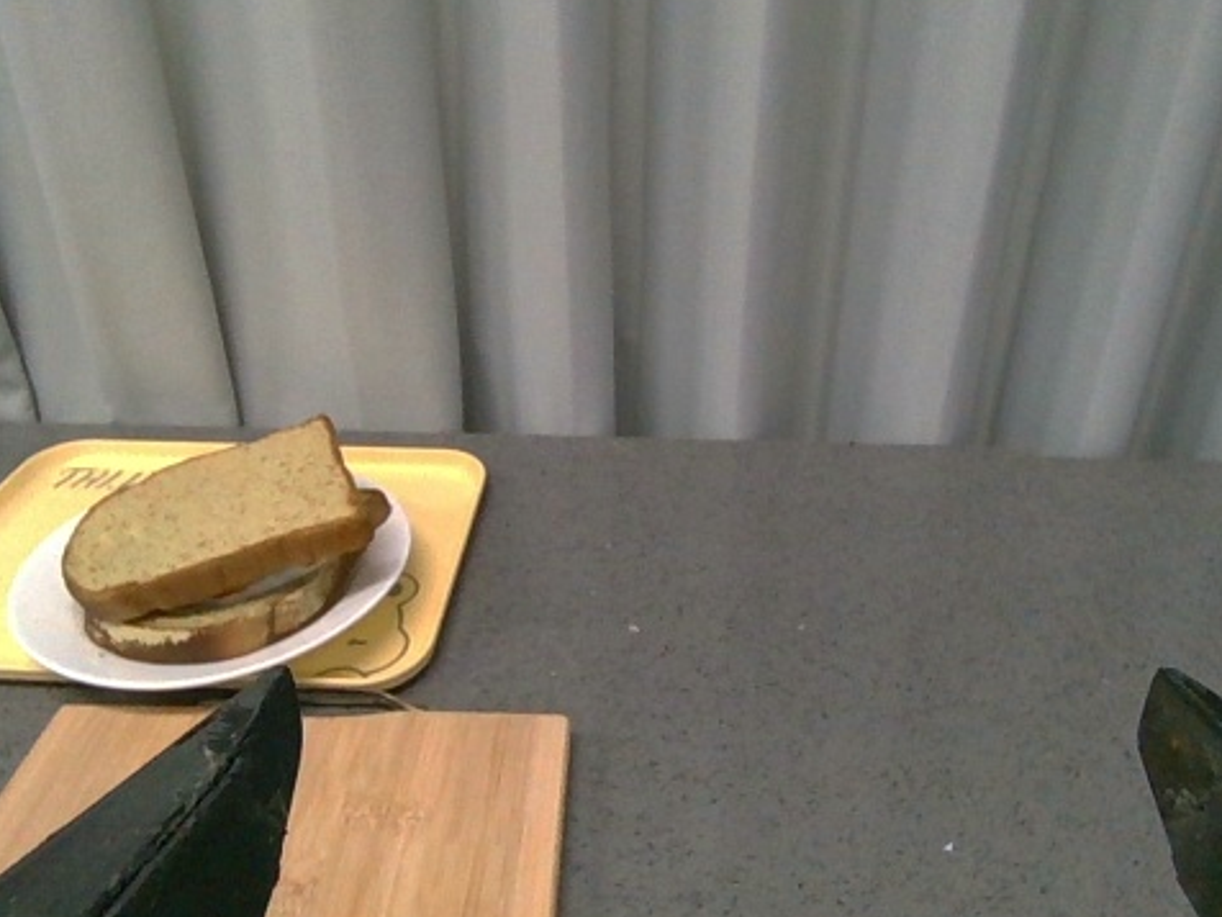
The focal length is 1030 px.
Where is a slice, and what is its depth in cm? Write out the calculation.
Position in the image: (240, 515)
Opposite edges: (66, 575), (350, 479)
Size in the image = sqrt((350 - 66)**2 + (575 - 479)**2) = 300 px
Physical size ~ 14.3 cm
Depth = focal length * physical size / size in the image = 1030 * 14.3 / 300 = 49.1 cm
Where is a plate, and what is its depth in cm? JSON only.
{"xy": [44, 617], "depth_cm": 51.6}
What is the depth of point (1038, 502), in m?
0.66
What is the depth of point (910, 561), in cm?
60.2
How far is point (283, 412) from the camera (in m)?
0.75
